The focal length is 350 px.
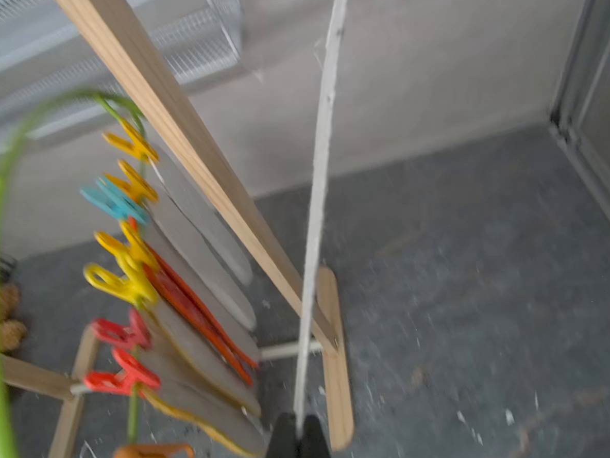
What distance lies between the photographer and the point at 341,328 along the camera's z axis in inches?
18.43

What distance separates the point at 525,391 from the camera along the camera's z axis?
38.0 cm

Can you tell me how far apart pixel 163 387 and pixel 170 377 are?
18 millimetres

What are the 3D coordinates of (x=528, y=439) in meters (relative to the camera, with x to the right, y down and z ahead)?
(0.231, 0.203, 0.358)

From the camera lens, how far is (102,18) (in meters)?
0.130

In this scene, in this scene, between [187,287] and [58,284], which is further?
[58,284]

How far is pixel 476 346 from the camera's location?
418mm

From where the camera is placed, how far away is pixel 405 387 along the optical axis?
417 millimetres

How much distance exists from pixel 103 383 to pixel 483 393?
38.0 cm

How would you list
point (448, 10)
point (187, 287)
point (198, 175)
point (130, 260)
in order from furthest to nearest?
point (448, 10), point (187, 287), point (130, 260), point (198, 175)

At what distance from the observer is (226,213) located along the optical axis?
22.7cm

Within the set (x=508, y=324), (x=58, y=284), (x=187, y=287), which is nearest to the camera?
(x=187, y=287)

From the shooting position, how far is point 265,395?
46.0 cm

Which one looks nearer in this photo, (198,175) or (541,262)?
(198,175)

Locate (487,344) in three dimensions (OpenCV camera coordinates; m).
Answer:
(0.218, 0.130, 0.415)

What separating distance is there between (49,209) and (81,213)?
0.190 feet

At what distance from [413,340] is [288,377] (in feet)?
0.564

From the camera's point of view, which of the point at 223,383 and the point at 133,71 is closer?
the point at 133,71

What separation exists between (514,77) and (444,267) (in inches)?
11.30

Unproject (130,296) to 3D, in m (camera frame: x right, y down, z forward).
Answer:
(-0.134, 0.049, 0.262)

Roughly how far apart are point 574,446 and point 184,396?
0.380 metres

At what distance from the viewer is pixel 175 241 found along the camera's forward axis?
1.151 ft

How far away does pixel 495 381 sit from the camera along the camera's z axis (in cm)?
39.2
